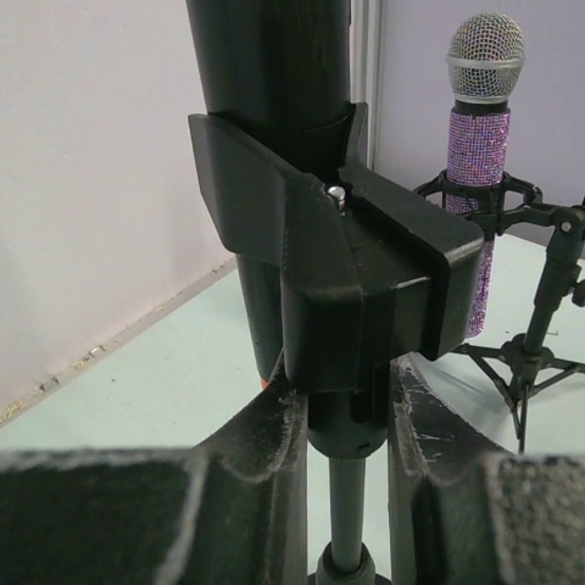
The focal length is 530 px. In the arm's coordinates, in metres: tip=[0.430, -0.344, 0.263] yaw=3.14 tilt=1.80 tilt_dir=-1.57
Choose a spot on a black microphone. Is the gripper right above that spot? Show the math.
Black microphone: pixel (271, 43)
Spot straight below the gripper: (357, 360)
Offset right in the picture: about -0.019 m
Offset up in the picture: about 0.011 m
Picture right, in the arm's axes = (cos(yaw), sin(yaw)) = (cos(3.14), sin(3.14)) = (-1.000, 0.002)
Picture up, in the arm's axes = (-sin(yaw), cos(yaw)) = (-0.002, -1.000)
Move = offset right * picture right + offset up * picture up = -0.019 * (-1.000, 0.002) + 0.011 * (-0.002, -1.000) = (0.019, -0.011) m
Target = tip + move = (0.430, -0.344) + (0.019, -0.011) = (0.449, -0.355) m
Distance to move = sqrt(0.019^2 + (-0.011)^2) = 0.022 m
Lined up (within 0.02 m)? 0.022 >= 0.02, so no
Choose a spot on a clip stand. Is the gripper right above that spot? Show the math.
Clip stand: pixel (525, 356)
Spot straight below the gripper: (357, 360)
Offset right in the picture: about 0.132 m
Offset up in the picture: about 0.191 m
Picture right, in the arm's axes = (cos(yaw), sin(yaw)) = (cos(3.14), sin(3.14)) = (-1.000, 0.002)
Picture up, in the arm's axes = (-sin(yaw), cos(yaw)) = (-0.002, -1.000)
Move = offset right * picture right + offset up * picture up = 0.132 * (-1.000, 0.002) + 0.191 * (-0.002, -1.000) = (-0.132, -0.191) m
Target = tip + move = (0.430, -0.344) + (-0.132, -0.191) = (0.298, -0.535) m
Distance to move = sqrt((-0.132)^2 + (-0.191)^2) = 0.232 m
Lined up (within 0.02 m)? 0.232 >= 0.02, so no
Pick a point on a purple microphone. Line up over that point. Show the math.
Purple microphone: pixel (486, 48)
Spot straight below the gripper: (357, 360)
Offset right in the picture: about 0.079 m
Offset up in the picture: about 0.247 m
Picture right, in the arm's axes = (cos(yaw), sin(yaw)) = (cos(3.14), sin(3.14)) = (-1.000, 0.002)
Picture up, in the arm's axes = (-sin(yaw), cos(yaw)) = (-0.002, -1.000)
Move = offset right * picture right + offset up * picture up = 0.079 * (-1.000, 0.002) + 0.247 * (-0.002, -1.000) = (-0.079, -0.247) m
Target = tip + move = (0.430, -0.344) + (-0.079, -0.247) = (0.351, -0.591) m
Distance to move = sqrt((-0.079)^2 + (-0.247)^2) = 0.259 m
Lined up before moving (within 0.02 m)? 0.259 >= 0.02, so no
